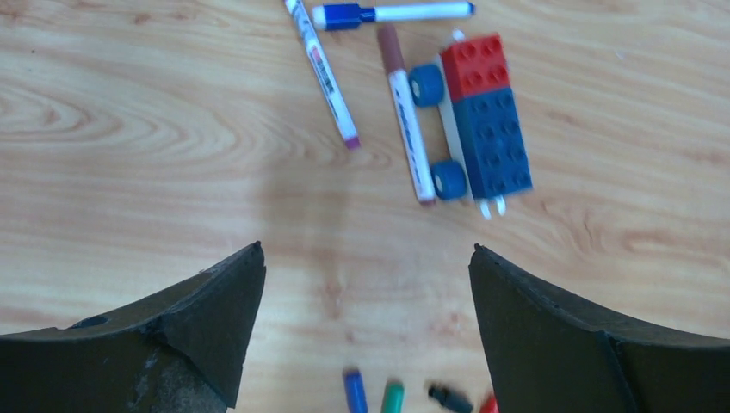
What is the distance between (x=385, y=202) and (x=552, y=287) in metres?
0.165

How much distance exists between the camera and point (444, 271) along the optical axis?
271mm

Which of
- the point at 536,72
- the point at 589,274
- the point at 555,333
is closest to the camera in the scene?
the point at 555,333

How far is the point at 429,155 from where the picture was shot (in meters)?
0.263

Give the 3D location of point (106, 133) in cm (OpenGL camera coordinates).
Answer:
(-16.0, 4.6, -22.2)

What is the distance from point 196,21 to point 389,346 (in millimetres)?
249

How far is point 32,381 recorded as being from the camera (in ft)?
0.162

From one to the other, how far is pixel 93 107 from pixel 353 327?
0.214 meters

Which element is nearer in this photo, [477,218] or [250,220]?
[250,220]

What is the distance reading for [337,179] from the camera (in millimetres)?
251

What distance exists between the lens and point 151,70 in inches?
8.84

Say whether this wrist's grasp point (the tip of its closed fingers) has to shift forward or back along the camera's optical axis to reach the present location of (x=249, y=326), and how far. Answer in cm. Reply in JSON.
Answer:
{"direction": "back", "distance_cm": 2.0}

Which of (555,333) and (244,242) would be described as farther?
(244,242)

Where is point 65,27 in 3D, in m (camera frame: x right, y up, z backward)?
(-0.178, 0.106, -0.214)

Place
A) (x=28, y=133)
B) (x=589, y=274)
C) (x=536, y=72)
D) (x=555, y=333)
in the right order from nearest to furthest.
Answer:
(x=555, y=333)
(x=28, y=133)
(x=536, y=72)
(x=589, y=274)

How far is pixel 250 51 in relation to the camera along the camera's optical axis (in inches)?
9.25

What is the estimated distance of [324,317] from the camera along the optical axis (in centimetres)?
25.6

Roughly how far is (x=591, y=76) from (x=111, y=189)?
346mm

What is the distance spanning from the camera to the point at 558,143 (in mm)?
283

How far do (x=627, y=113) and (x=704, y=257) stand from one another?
0.148 m

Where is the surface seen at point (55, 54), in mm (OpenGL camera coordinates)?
(-184, 90, -214)

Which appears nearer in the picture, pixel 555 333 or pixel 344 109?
pixel 555 333

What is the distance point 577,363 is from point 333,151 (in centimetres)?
20.1

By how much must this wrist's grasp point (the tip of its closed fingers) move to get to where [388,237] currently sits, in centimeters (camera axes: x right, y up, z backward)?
(1.3, -0.2, -11.2)

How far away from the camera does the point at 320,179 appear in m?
0.249

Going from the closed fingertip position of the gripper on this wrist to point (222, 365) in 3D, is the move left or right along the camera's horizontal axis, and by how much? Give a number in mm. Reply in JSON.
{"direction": "left", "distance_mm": 41}

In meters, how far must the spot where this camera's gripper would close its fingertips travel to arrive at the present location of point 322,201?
0.108
